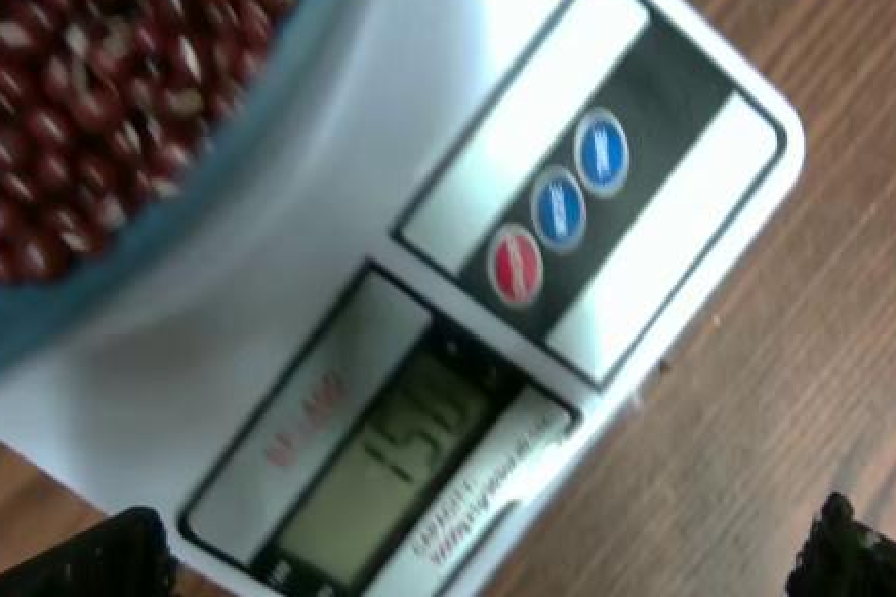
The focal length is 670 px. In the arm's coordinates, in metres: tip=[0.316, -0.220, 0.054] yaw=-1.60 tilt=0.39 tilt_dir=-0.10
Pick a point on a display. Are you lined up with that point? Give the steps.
Display: pixel (425, 415)
Going straight down, the gripper lands at: (487, 458)
Gap right in the picture ≈ -0.013 m
Gap up in the picture ≈ 0.010 m
Picture right, in the arm's axes = (cos(yaw), sin(yaw)) = (cos(-1.60), sin(-1.60)) = (-0.029, -1.000)
Picture up, in the arm's axes = (-sin(yaw), cos(yaw)) = (1.000, -0.029)
Move = gap right * picture right + gap up * picture up = -0.013 * (-0.029, -1.000) + 0.010 * (1.000, -0.029) = (0.010, 0.013) m
Target = tip + move = (0.316, -0.220) + (0.010, 0.013) = (0.326, -0.207) m
Length of the move = sqrt(0.010^2 + 0.013^2) = 0.016 m
Lined up (within 0.02 m)? 0.016 < 0.02, so yes
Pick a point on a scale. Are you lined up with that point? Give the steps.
Scale: pixel (347, 384)
Going straight down, the gripper lands at: (487, 458)
Gap right in the picture ≈ -0.028 m
Gap up in the picture ≈ 0.016 m
Picture right, in the arm's axes = (cos(yaw), sin(yaw)) = (cos(-1.60), sin(-1.60)) = (-0.029, -1.000)
Picture up, in the arm's axes = (-sin(yaw), cos(yaw)) = (1.000, -0.029)
Move = gap right * picture right + gap up * picture up = -0.028 * (-0.029, -1.000) + 0.016 * (1.000, -0.029) = (0.017, 0.028) m
Target = tip + move = (0.316, -0.220) + (0.017, 0.028) = (0.333, -0.192) m
Length of the move = sqrt(0.017^2 + 0.028^2) = 0.033 m
Lined up (within 0.02 m)? 0.033 >= 0.02, so no
